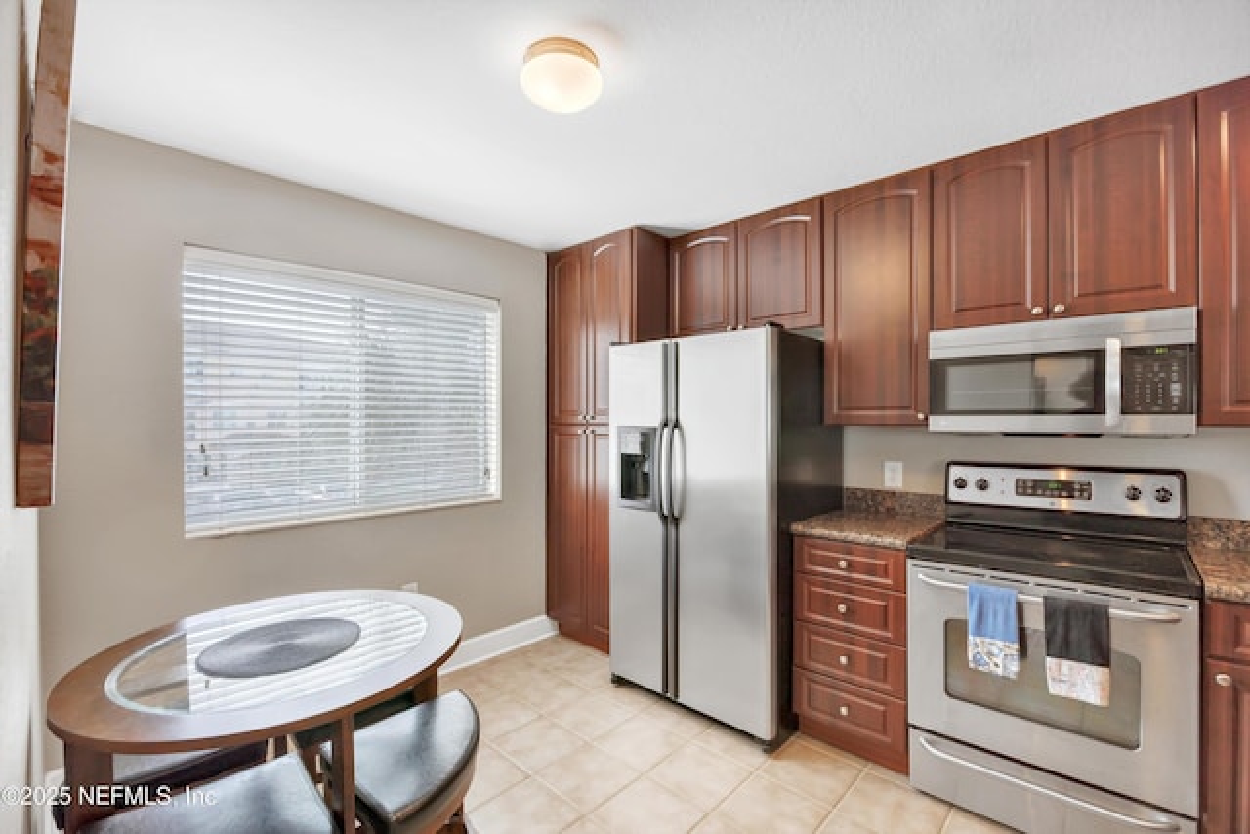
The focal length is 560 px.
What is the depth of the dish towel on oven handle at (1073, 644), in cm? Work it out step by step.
Edges: (1075, 598), (1080, 702)
True size ≈ 32.8 cm
Size in the image = √((1080 - 1075)² + (702 - 598)²) = 104 px
Depth = focal length · true size / size in the image = 560 · 32.8 / 104 = 176.6 cm
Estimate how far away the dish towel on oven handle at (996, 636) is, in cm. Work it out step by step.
Edges: (993, 584), (993, 675)
True size ≈ 30.6 cm
Size in the image = 675 - 584 = 91 px
Depth = focal length · true size / size in the image = 560 · 30.6 / 91 = 188.3 cm
